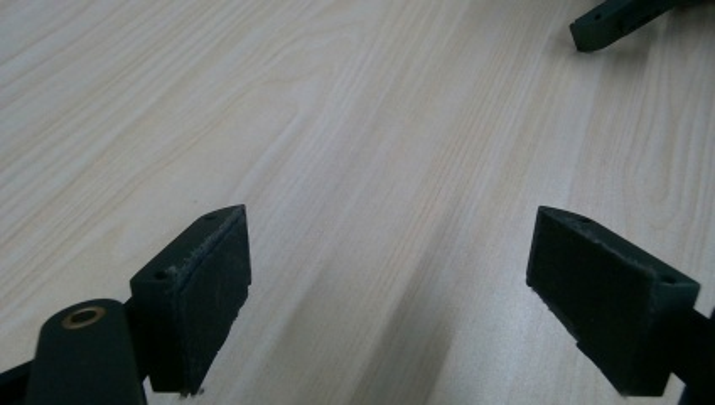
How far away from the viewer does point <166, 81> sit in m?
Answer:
0.174
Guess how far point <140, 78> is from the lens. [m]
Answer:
0.174
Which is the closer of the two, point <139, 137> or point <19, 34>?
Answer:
point <139, 137>
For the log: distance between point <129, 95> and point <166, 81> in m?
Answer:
0.017
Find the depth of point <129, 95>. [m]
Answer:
0.169
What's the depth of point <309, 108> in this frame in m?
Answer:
0.171
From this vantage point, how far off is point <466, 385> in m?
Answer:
0.122
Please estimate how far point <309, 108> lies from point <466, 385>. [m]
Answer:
0.130
